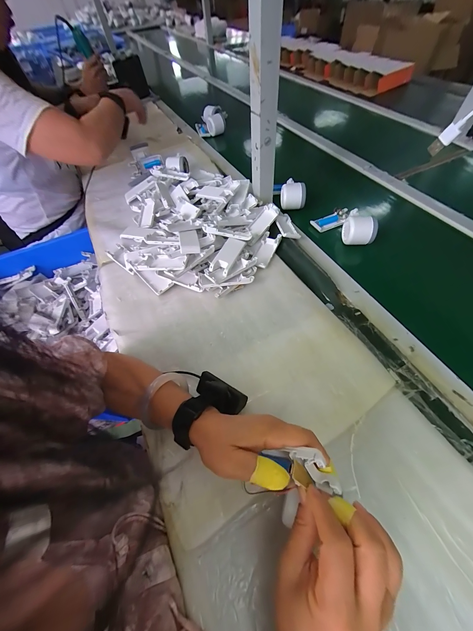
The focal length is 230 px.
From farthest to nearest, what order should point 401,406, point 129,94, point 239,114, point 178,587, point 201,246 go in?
point 239,114
point 129,94
point 201,246
point 401,406
point 178,587

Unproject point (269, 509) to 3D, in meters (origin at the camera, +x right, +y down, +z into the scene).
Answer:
(0.039, 0.230, 0.278)

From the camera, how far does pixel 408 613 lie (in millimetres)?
231

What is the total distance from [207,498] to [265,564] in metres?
0.09

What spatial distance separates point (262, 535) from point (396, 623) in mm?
142

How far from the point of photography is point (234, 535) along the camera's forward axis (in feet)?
0.88

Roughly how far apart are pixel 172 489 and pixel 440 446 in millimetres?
345

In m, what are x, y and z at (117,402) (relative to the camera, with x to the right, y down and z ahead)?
(-0.163, 0.119, 0.321)

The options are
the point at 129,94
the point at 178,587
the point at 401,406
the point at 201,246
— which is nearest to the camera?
the point at 178,587

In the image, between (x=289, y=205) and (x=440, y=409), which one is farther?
(x=289, y=205)

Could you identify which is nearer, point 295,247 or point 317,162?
point 295,247

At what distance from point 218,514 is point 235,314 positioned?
0.28m

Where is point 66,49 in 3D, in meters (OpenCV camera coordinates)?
(-0.899, -1.409, 1.241)

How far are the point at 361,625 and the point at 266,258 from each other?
46.8cm

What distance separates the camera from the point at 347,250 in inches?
21.16

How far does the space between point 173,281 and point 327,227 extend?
38.0cm

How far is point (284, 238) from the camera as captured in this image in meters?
0.52

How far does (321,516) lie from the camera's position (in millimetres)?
181

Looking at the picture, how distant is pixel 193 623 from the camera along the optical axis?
0.772 feet

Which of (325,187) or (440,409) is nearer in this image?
(440,409)

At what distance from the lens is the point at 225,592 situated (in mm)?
244

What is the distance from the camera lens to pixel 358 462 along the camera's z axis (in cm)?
29.9

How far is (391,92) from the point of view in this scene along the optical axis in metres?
1.02
